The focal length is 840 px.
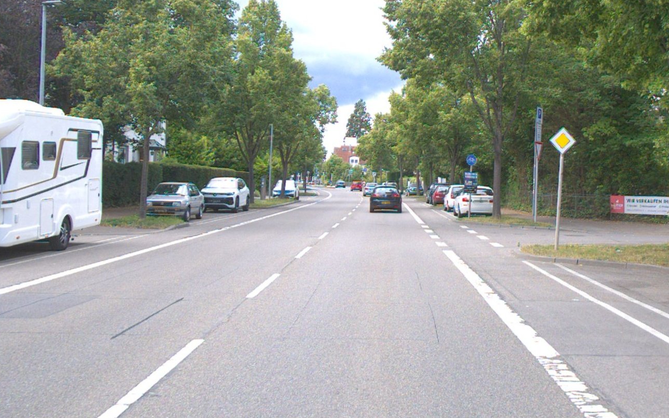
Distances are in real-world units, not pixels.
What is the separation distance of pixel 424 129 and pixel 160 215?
2447cm

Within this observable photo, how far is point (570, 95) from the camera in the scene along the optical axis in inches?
1309

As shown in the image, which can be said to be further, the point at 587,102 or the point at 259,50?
the point at 259,50

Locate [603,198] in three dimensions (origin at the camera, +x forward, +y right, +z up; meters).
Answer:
(34.72, 11.42, 0.39)

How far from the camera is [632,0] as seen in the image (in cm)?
1761

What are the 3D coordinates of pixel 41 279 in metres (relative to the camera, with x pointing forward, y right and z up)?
(13.52, -4.56, -1.03)

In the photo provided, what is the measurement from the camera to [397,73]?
35.0m

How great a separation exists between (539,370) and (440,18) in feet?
78.0

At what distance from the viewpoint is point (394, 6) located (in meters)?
32.8

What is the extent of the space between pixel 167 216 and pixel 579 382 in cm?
2594

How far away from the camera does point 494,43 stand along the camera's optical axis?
34999mm

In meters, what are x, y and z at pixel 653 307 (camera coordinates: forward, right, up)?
(10.41, 4.06, -1.21)

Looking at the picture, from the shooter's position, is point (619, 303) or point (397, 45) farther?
point (397, 45)

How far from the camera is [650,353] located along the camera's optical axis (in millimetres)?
7578

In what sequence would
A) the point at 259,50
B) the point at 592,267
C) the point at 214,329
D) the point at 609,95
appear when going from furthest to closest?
1. the point at 259,50
2. the point at 609,95
3. the point at 592,267
4. the point at 214,329

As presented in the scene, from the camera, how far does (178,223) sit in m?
27.7

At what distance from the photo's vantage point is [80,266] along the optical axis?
15410 mm

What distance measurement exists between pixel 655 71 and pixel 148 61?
1510 centimetres

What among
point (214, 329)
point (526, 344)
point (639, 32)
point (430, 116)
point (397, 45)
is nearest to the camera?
point (526, 344)

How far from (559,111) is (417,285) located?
28050mm

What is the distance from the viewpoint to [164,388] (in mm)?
6516

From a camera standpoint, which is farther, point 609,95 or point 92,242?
point 609,95

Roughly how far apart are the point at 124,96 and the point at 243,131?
26101 mm
